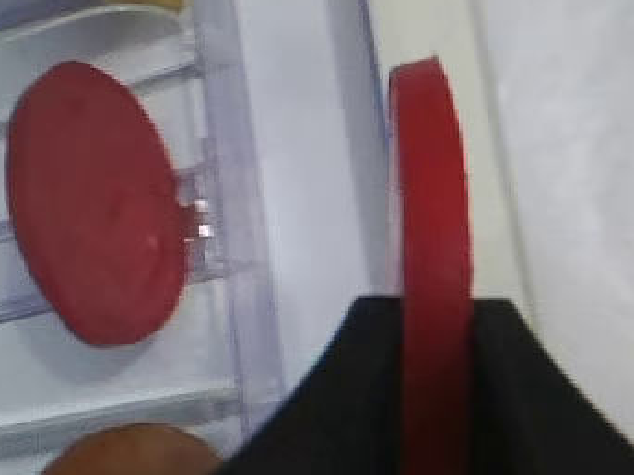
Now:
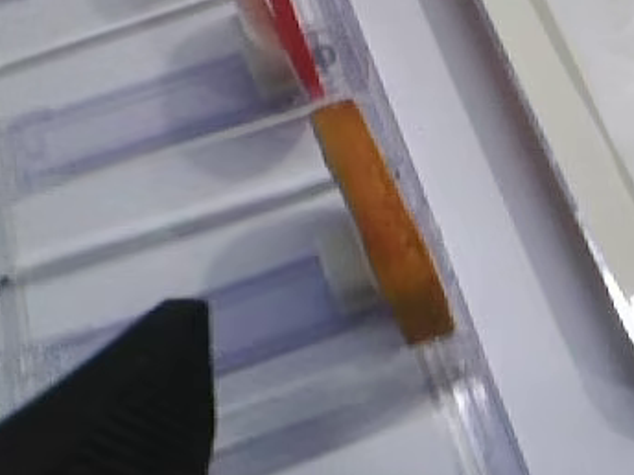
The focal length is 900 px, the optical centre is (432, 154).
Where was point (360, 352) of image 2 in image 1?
out of view
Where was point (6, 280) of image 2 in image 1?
out of view
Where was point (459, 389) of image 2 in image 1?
out of view
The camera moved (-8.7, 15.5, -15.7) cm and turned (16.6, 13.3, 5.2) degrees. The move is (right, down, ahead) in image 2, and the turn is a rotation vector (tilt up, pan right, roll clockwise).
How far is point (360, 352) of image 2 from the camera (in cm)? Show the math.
In image 1: out of view, so can't triangulate
Depth by eye ≈ 36.1 cm
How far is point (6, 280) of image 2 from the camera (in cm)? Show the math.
In image 1: out of view, so can't triangulate
Depth by eye ≈ 38.4 cm
